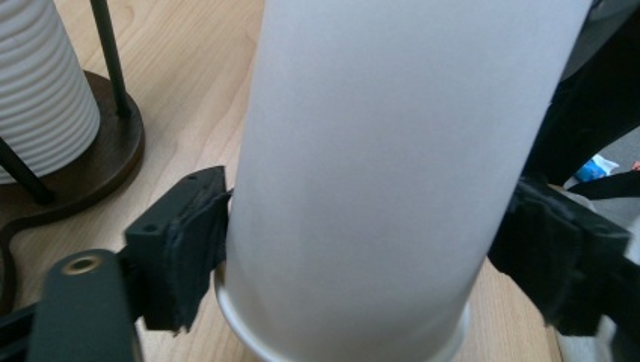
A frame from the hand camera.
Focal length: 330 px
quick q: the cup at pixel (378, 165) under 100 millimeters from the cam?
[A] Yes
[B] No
A
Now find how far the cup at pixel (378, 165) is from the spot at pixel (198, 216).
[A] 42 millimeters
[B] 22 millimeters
A
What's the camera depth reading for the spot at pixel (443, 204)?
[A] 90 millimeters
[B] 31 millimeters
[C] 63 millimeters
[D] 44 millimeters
C
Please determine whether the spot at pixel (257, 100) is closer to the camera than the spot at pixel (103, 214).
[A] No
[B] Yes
B
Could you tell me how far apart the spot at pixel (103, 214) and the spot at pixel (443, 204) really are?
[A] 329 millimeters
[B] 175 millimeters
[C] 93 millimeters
B
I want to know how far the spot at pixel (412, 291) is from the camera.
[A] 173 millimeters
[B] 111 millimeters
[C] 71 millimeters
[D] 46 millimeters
C
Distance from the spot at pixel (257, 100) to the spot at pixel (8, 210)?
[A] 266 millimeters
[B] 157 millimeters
B
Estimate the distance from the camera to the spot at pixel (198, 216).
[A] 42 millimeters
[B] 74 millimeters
B
